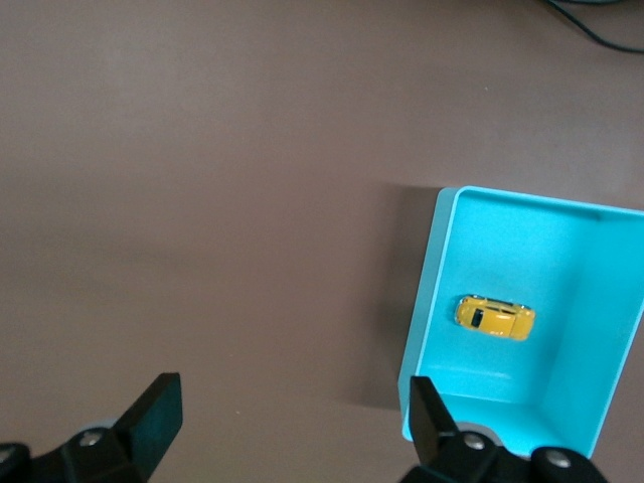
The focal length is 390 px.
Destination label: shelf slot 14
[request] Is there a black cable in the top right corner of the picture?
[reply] Yes, part of a black cable is visible in the top right corner.
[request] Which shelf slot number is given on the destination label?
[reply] Slot 14
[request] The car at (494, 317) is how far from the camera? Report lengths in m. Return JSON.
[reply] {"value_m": 0.513}
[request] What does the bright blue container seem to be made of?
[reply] Plastic
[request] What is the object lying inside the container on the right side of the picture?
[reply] It is a small yellow toy car.
